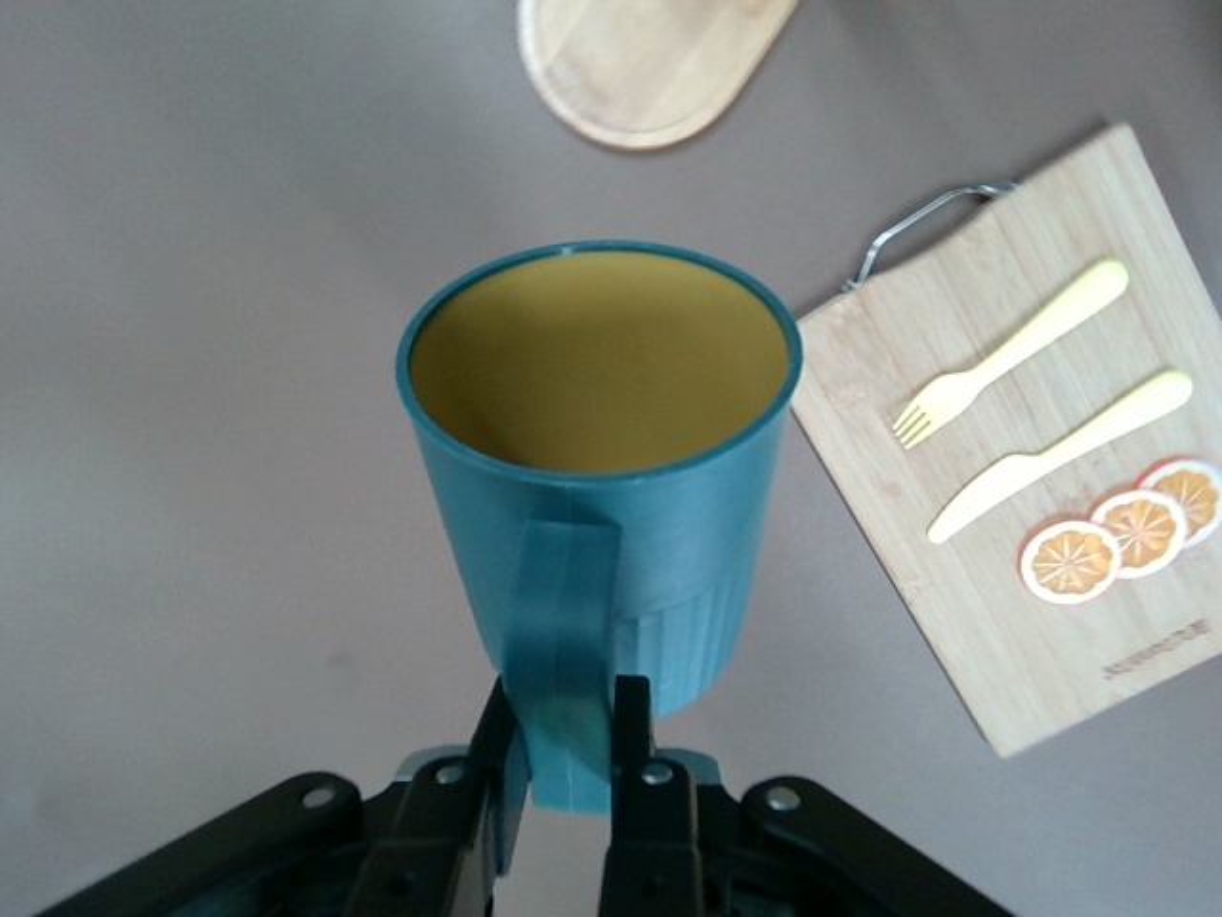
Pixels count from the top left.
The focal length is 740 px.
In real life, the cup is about 110 mm long.
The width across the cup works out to 66 mm.
